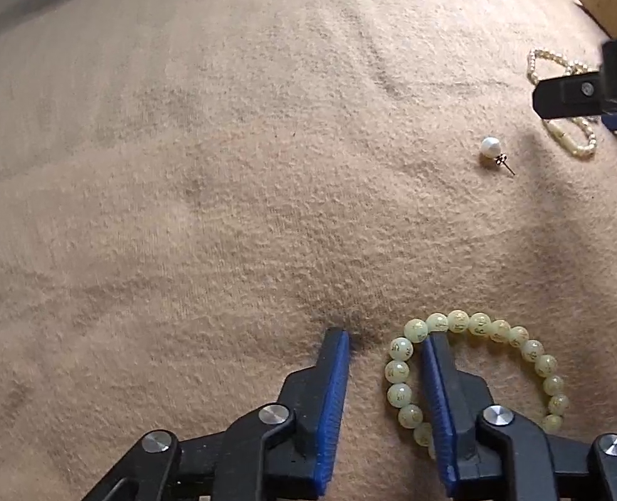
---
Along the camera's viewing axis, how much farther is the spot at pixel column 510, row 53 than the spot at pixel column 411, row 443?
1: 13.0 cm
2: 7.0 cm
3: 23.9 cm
2: 7.0 cm
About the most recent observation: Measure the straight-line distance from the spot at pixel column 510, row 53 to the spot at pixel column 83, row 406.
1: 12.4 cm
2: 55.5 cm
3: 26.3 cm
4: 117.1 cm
3: 26.3 cm
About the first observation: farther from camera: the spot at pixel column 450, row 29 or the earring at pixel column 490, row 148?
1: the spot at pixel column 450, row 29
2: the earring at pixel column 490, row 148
1: the spot at pixel column 450, row 29
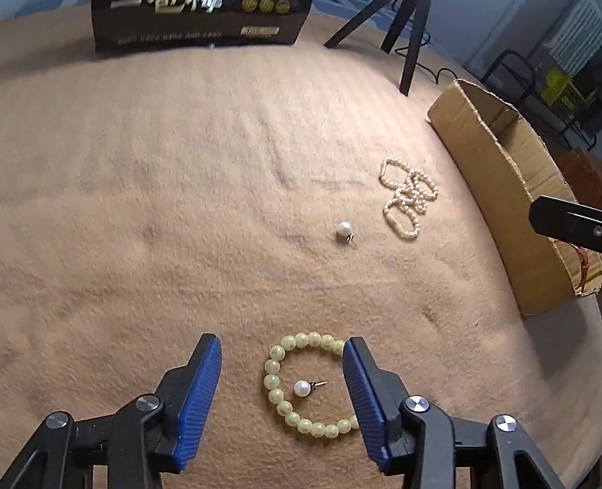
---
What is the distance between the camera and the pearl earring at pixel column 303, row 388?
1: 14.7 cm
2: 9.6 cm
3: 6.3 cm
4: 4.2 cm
1: 14.7 cm
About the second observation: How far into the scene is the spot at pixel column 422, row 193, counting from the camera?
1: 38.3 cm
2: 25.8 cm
2: 25.8 cm
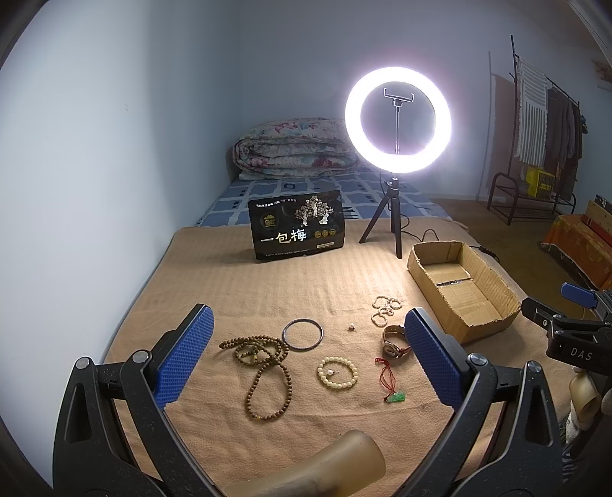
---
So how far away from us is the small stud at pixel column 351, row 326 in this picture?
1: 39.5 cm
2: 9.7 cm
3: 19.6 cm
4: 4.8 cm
1: 39.5 cm
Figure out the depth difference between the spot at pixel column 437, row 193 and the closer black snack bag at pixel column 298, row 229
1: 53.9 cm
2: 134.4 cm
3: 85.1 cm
2: 134.4 cm
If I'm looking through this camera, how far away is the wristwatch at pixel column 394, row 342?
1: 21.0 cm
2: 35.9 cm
2: 35.9 cm
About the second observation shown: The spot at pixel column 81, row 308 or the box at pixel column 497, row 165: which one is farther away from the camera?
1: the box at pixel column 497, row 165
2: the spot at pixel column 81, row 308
1: the box at pixel column 497, row 165
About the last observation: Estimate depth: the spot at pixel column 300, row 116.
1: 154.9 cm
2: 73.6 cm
1: 154.9 cm
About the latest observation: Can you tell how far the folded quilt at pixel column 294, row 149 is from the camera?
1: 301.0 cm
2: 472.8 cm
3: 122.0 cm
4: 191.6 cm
3: 122.0 cm
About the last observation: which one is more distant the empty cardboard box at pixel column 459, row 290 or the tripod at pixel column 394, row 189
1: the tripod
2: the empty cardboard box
1: the tripod
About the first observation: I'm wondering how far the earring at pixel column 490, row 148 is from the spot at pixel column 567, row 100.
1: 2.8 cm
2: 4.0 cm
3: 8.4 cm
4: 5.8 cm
2: 4.0 cm
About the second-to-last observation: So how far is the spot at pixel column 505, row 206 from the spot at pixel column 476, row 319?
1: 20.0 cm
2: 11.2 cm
2: 11.2 cm
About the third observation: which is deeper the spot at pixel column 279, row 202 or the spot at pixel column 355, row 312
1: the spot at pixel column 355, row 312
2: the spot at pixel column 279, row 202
2: the spot at pixel column 279, row 202
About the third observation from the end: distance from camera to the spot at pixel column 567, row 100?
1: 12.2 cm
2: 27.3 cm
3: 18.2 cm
1: 12.2 cm
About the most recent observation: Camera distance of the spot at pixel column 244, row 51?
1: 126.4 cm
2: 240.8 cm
1: 126.4 cm
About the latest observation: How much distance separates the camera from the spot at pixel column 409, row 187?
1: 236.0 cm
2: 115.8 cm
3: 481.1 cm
2: 115.8 cm
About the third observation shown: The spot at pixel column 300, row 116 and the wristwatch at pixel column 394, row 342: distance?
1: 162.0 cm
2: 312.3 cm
1: 162.0 cm
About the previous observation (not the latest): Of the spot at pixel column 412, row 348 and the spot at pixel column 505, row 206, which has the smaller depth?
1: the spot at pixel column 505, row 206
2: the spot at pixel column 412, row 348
2: the spot at pixel column 412, row 348
